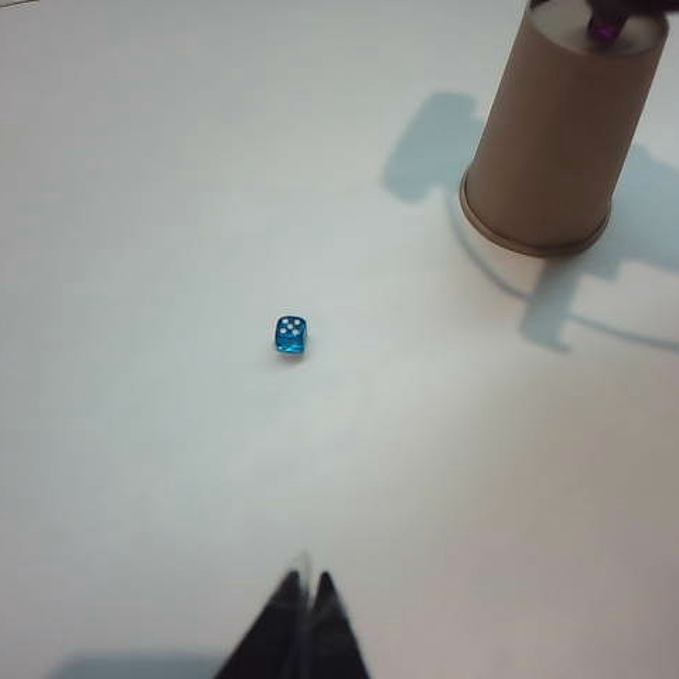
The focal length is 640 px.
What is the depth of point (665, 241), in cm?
30.7
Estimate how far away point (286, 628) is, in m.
0.083
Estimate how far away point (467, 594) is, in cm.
21.7
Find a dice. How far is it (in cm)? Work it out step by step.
Location: (292, 326)
Endpoints: (290, 316), (290, 352)
Size in pixels = 352 − 316 = 36 px
Actual size ≈ 1.5 cm
Distance from the camera = focal length × actual size / size in pixels = 640 × 1.5 / 36 = 26.7 cm
